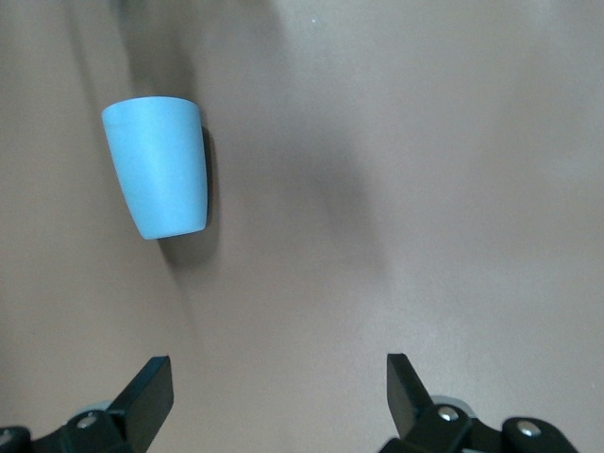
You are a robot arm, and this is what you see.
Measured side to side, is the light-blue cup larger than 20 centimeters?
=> no
